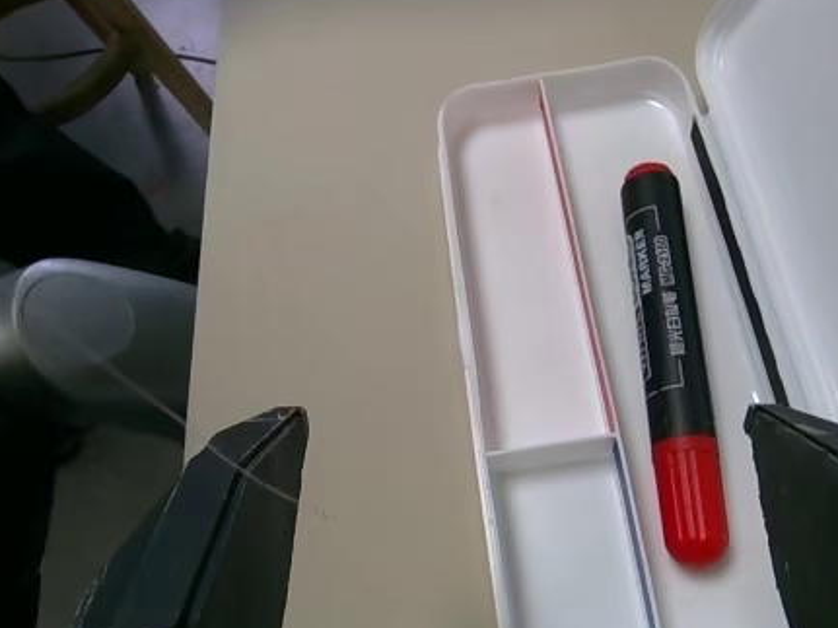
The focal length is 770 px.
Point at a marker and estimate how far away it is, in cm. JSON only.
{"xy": [667, 323], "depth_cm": 21.6}
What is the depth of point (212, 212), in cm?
27.3
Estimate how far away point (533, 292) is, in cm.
23.9
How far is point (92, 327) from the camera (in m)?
0.407
